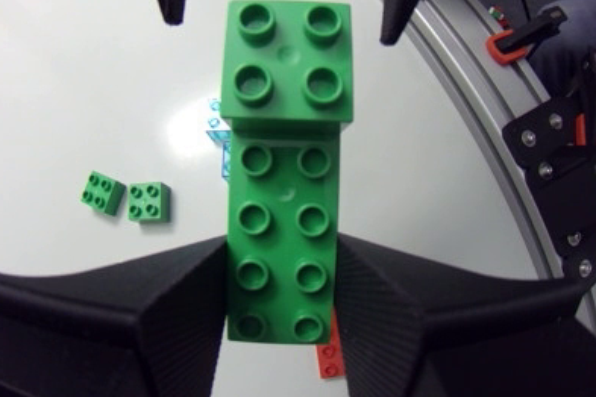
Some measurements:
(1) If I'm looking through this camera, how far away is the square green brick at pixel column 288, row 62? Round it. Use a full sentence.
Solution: The scene depth at the square green brick at pixel column 288, row 62 is 3 inches.
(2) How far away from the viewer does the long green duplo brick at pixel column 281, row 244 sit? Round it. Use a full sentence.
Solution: The estimated depth of the long green duplo brick at pixel column 281, row 244 from the camera is 4 inches.
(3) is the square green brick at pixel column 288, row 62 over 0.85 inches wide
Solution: yep
